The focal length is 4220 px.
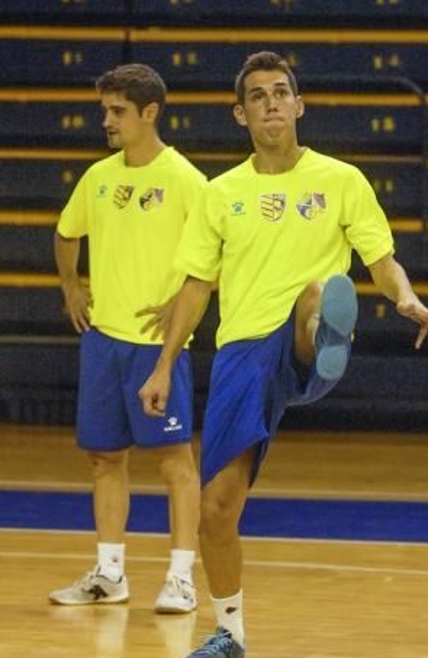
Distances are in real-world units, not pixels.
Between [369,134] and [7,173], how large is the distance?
2314 mm

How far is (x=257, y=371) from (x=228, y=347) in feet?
0.69

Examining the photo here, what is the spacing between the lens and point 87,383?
15190 mm

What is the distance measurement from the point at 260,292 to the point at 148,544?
5002mm

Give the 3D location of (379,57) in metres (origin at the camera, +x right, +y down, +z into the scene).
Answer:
(1.01, -1.67, 25.86)

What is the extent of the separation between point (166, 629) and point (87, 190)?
2080mm

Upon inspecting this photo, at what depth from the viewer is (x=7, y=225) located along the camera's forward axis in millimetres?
26090

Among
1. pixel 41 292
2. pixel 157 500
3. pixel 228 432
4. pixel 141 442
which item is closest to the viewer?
pixel 228 432

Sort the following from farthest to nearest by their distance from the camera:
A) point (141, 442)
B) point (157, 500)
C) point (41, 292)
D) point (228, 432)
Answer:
point (41, 292), point (157, 500), point (141, 442), point (228, 432)

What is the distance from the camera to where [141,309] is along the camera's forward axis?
1484cm

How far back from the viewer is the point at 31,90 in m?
26.7

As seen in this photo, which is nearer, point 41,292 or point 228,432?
point 228,432

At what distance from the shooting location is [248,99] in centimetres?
1265

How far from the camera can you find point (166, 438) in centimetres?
1493

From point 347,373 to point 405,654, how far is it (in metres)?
11.2

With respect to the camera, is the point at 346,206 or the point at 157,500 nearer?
the point at 346,206

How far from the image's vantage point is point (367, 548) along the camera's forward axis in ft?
56.4

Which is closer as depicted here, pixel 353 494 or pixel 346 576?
pixel 346 576

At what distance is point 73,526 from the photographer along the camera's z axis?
18.3 metres

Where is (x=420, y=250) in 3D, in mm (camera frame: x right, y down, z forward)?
(1215, -466, 24902)

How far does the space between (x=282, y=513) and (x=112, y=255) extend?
4.14 meters

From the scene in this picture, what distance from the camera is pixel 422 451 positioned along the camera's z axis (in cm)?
2346

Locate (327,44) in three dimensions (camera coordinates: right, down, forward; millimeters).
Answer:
(697, -1756, 26001)
